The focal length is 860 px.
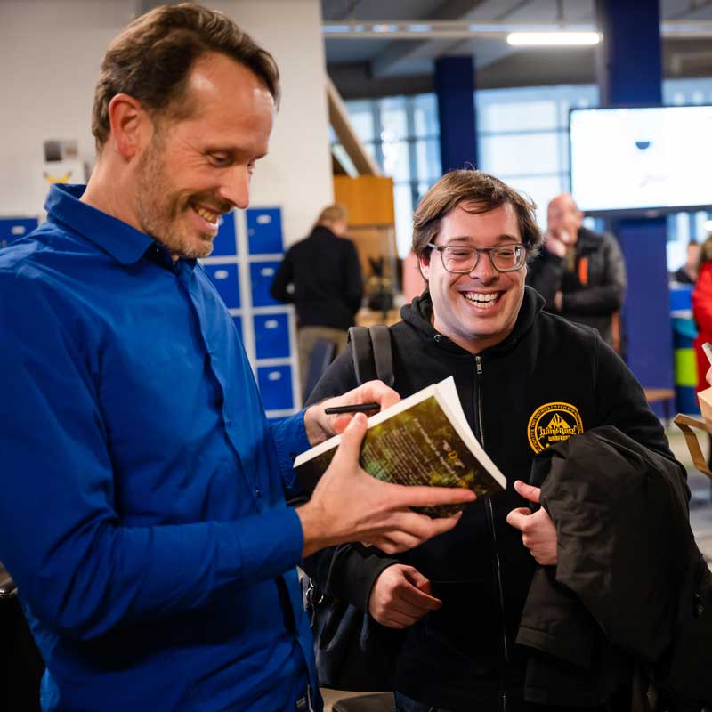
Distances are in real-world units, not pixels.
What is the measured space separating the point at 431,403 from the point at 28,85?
6927 mm

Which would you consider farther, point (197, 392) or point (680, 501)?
point (680, 501)

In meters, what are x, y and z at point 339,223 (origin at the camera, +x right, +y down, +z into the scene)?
(-0.12, -1.00, 6.54)

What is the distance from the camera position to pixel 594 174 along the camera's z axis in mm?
6824

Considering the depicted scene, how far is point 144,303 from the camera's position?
1.17 meters

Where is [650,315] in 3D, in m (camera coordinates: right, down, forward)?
(2.88, -0.40, 8.46)

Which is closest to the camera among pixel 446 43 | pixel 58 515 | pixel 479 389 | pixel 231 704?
pixel 58 515

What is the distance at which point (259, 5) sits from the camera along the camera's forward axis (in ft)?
24.2

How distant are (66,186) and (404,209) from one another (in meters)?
15.8

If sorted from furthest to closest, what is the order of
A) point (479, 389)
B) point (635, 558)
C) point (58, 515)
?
point (479, 389), point (635, 558), point (58, 515)

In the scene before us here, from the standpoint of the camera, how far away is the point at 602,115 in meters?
6.77

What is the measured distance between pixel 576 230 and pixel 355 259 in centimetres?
173

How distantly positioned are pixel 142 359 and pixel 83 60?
22.1 feet

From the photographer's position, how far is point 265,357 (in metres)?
7.34

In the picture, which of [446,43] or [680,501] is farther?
[446,43]

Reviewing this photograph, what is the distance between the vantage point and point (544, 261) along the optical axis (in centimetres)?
554

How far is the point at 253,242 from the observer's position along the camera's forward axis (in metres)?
7.20

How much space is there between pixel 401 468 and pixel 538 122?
17018mm

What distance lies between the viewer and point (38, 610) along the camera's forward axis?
980 mm

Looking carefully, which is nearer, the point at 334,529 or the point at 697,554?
the point at 334,529

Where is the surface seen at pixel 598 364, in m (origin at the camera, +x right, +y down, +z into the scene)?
(0.50, 0.02, 1.78)

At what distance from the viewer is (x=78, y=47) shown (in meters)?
7.05

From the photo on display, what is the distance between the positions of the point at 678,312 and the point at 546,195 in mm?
8773
